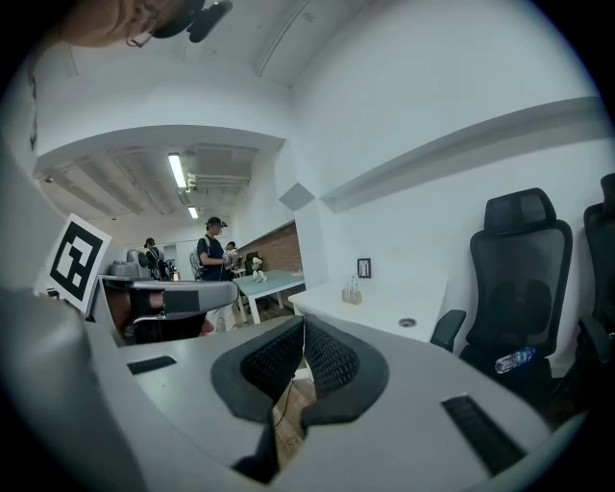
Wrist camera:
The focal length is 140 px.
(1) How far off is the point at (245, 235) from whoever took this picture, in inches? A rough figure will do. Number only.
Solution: 141
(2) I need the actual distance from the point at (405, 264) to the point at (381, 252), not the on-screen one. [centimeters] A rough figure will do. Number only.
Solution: 19
